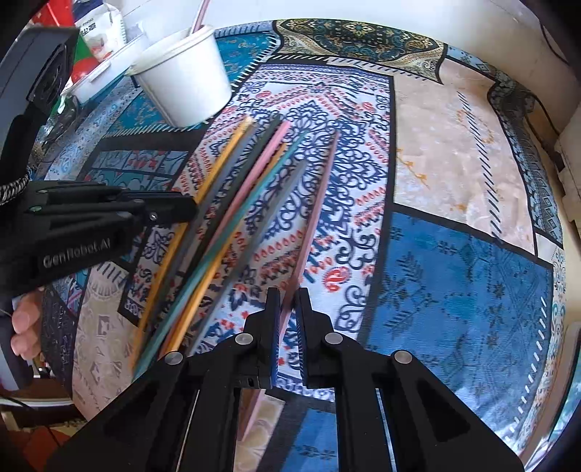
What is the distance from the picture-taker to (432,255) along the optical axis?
125 millimetres

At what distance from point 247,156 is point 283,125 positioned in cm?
4.2

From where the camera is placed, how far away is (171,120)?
19.2 cm

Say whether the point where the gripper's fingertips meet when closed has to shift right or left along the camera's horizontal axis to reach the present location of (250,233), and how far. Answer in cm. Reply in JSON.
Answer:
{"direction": "left", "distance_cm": 2.4}

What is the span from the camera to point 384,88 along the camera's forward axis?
0.619 ft

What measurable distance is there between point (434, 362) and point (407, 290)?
0.053 metres

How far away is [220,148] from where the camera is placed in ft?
0.594

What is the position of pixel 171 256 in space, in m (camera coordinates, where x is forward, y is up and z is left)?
(0.149, -0.012, 0.082)

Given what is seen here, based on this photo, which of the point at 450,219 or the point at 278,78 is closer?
the point at 450,219

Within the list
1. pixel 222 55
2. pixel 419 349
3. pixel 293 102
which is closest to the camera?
pixel 419 349

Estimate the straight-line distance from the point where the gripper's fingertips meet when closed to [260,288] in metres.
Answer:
0.018

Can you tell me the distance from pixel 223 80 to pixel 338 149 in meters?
0.144

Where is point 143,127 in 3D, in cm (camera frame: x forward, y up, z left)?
(22.4, 14.7, 18.4)

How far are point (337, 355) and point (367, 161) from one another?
14.1 centimetres

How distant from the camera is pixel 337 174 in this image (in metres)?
0.156

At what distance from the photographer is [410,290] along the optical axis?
12.1 centimetres

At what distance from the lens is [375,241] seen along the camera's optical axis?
134mm

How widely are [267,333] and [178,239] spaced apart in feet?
0.347

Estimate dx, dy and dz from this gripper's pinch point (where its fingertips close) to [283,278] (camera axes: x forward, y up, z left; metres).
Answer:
(0.006, 0.013, 0.002)

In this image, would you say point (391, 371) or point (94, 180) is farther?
point (94, 180)

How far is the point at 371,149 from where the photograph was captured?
16.1 centimetres

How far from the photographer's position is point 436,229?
0.131 m

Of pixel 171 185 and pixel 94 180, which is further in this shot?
pixel 94 180

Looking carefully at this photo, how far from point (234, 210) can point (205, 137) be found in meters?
0.097

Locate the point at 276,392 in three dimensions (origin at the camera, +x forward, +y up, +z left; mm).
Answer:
(111, -90, 5)

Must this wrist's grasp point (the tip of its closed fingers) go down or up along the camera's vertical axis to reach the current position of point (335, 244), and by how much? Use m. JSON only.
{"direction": "up", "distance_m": 0.033}

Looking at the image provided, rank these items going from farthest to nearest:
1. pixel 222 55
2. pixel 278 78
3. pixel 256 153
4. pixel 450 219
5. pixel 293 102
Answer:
pixel 222 55 → pixel 278 78 → pixel 293 102 → pixel 256 153 → pixel 450 219
